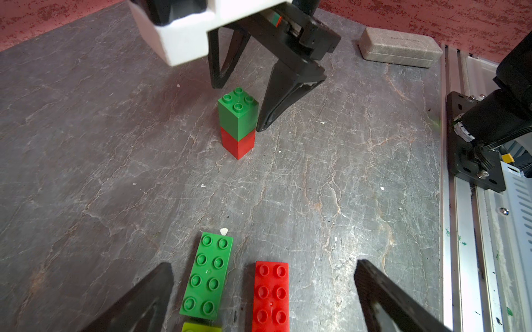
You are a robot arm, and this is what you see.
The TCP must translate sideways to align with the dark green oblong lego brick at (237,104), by 2.8 centimetres left.
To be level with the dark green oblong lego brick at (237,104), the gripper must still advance 13.7 centimetres.
